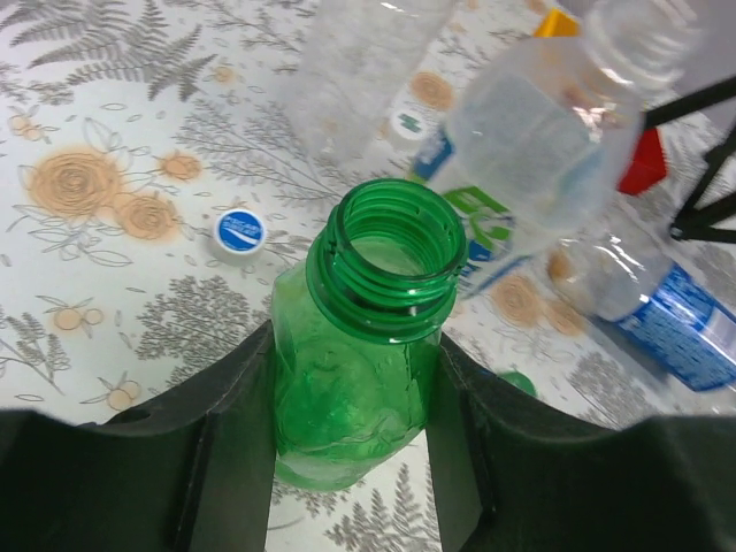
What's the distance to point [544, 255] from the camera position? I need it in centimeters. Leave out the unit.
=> 33.5
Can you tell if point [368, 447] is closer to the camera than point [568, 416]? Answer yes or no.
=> no
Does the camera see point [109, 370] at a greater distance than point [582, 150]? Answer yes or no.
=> yes
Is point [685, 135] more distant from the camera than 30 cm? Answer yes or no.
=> yes
